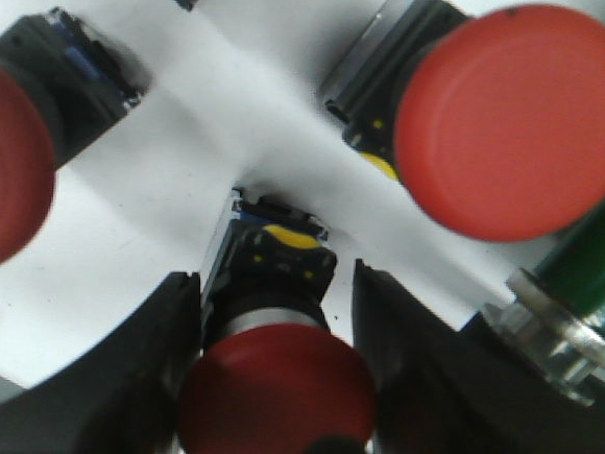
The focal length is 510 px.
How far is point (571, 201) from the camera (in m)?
0.084
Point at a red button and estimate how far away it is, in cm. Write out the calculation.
Location: (502, 130)
Opposite edges: (501, 10), (501, 240)
Apparent span = 240 - 10 = 230 px
True span ~ 3.7 cm
Distance from the camera = focal length * true span / apparent span = 510 * 3.7 / 230 = 8.2 cm
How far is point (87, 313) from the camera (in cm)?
17.0
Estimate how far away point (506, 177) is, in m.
0.082
